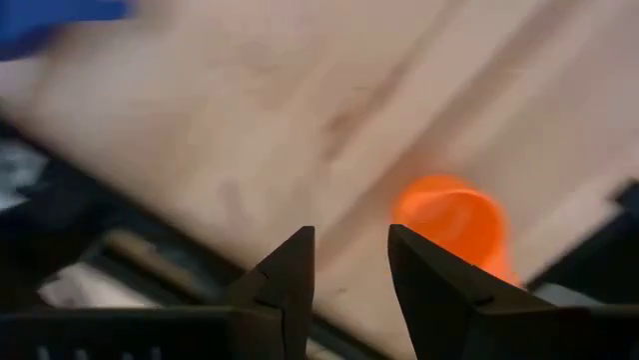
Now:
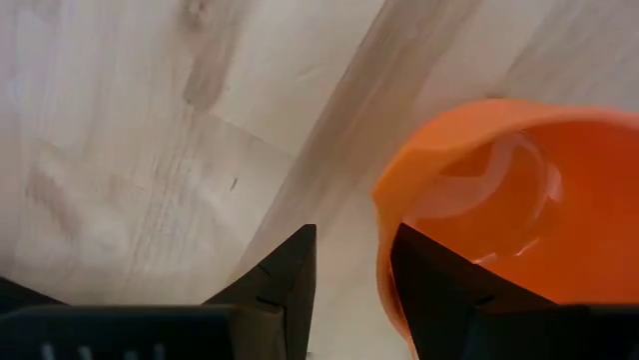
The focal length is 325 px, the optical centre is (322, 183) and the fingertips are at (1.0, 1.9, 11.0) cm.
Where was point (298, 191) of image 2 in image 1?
[357, 208]
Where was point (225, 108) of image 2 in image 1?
[337, 165]
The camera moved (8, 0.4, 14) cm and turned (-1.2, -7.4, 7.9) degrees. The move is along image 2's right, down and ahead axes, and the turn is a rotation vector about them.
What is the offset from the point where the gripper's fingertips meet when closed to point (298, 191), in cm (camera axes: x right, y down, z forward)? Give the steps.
In image 1: (357, 208)
Lens distortion: small
Without the rotation = (357, 208) rotated by (1.2, 7.4, -7.9) degrees = (403, 194)
Shift in x = 403 − 298 = 105 px
Pixels from centre = 403 − 322 = 81 px
Depth = (focal length × move right − pixels from centre × move ahead) / shift = (325 × 8 − 81 × 14) / 105 = (2600 − 1134) / 105 = 1466 / 105 = 14.0 cm
Right of the camera = (x − centre x) × depth / focal length = (298 − 322) × 14.0 / 325 = -1.0 cm
Down from the camera = (y − centre y) × depth / focal length = (191 − 183) × 14.0 / 325 = 0.3 cm
Offset = (right, down, depth) − fingertips = (-1.0, 0.3, 14.0) − (1.0, 1.9, 11.0) = (-2.0, -1.6, 3.0) cm
Between the fingers? no
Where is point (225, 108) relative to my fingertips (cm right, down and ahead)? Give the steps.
In image 1: (337, 165)
Lens distortion: small
Without the rotation = (337, 165) rotated by (1.2, 7.4, -7.9) degrees = (376, 153)
Shift in x = 376 − 225 = 151 px
Pixels from centre = 376 − 322 = 54 px
Depth = (focal length × move right − pixels from centre × move ahead) / shift = (325 × 8 − 54 × 14) / 151 = (2600 − 756) / 151 = 1844 / 151 = 12.2 cm
Right of the camera = (x − centre x) × depth / focal length = (225 − 322) × 12.2 / 325 = -3.6 cm
Down from the camera = (y − centre y) × depth / focal length = (108 − 183) × 12.2 / 325 = -2.8 cm
Offset = (right, down, depth) − fingertips = (-3.6, -2.8, 12.2) − (1.0, 1.9, 11.0) = (-4.6, -4.7, 1.2) cm
Between the fingers? no
